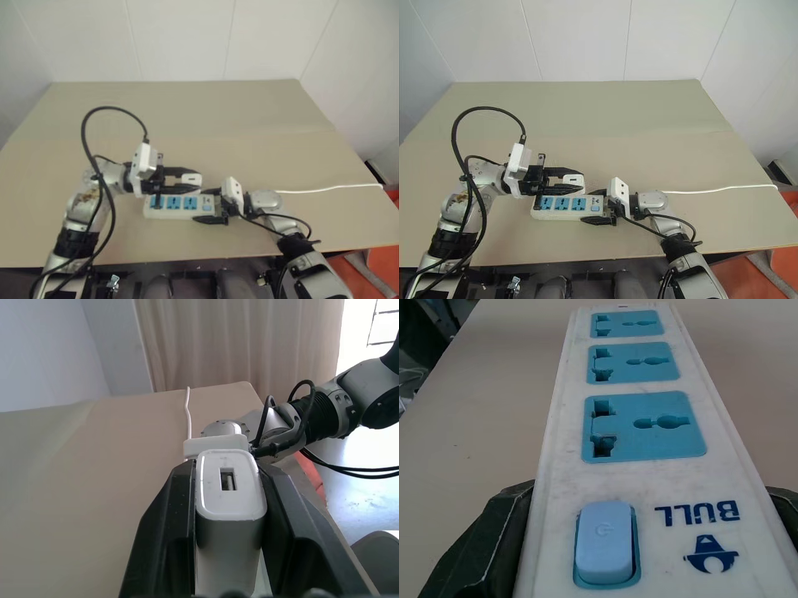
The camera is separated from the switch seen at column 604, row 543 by 6.4 centimetres.
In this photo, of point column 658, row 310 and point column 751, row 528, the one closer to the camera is point column 751, row 528.
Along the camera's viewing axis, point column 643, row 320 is 15.5 centimetres out.
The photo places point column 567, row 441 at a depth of 9.4 centimetres.
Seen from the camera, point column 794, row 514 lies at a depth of 7.2 centimetres.
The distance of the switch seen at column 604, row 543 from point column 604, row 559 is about 0.3 centimetres.
